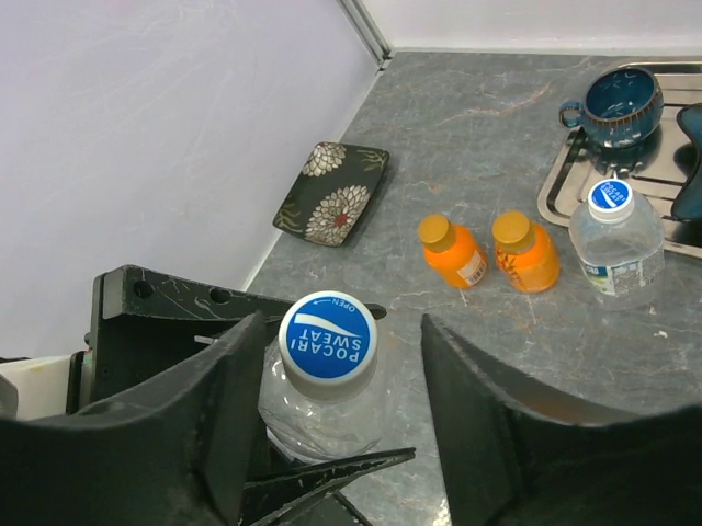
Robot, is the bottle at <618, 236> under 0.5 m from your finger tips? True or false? True.
